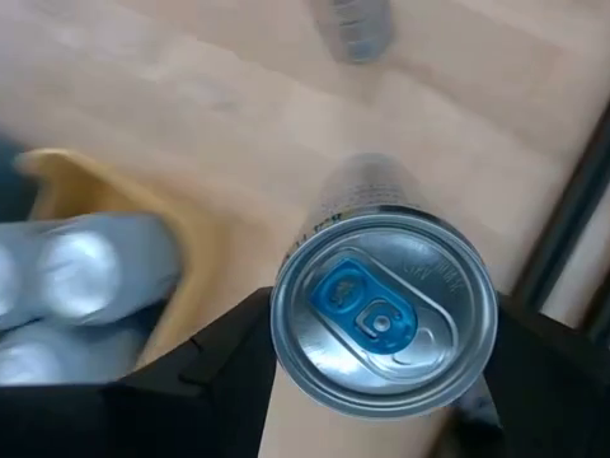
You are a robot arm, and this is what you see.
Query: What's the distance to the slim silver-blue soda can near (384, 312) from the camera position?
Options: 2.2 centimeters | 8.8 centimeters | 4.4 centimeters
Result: 8.8 centimeters
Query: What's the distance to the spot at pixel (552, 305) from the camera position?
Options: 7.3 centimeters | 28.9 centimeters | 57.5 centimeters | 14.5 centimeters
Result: 28.9 centimeters
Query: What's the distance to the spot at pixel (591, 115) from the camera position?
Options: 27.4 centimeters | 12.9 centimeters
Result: 27.4 centimeters
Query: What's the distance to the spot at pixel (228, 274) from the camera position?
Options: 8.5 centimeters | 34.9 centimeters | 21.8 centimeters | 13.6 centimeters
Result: 34.9 centimeters
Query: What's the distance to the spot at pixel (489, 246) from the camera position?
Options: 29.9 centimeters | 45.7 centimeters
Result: 29.9 centimeters
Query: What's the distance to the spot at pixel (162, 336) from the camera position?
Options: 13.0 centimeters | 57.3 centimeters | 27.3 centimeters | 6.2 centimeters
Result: 27.3 centimeters
